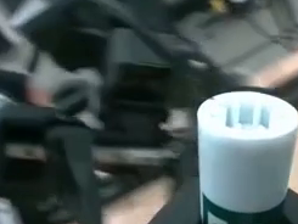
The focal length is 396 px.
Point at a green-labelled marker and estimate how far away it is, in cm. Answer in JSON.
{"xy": [243, 222], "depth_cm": 7.6}
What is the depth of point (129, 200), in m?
0.64
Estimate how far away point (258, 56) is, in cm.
260.7
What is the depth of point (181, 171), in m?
0.28
